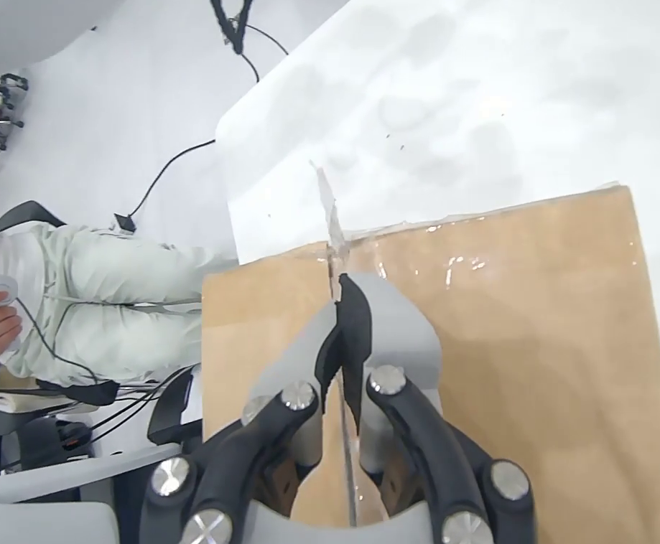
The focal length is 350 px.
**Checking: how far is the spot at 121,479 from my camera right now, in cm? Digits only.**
51.2

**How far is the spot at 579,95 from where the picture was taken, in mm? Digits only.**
276

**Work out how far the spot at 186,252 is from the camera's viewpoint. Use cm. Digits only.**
79.9

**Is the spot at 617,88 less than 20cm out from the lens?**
No

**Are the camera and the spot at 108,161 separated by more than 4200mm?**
No

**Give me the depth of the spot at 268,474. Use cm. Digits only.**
7.1

